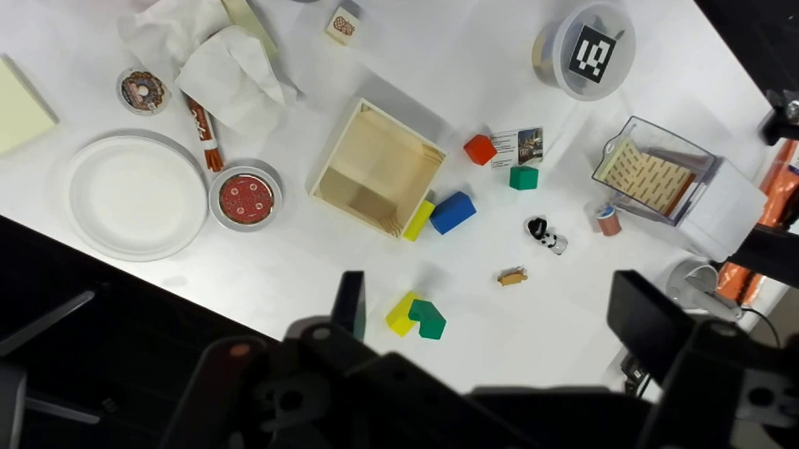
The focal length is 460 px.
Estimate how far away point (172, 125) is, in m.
0.532
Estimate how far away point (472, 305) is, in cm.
72.9
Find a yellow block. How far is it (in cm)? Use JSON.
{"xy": [400, 317], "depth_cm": 66.6}
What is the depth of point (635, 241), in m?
0.782
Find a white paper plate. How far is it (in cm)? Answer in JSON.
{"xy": [137, 196], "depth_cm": 54.2}
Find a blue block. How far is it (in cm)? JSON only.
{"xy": [452, 213], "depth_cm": 63.7}
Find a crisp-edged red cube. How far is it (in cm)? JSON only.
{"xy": [480, 149], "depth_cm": 62.2}
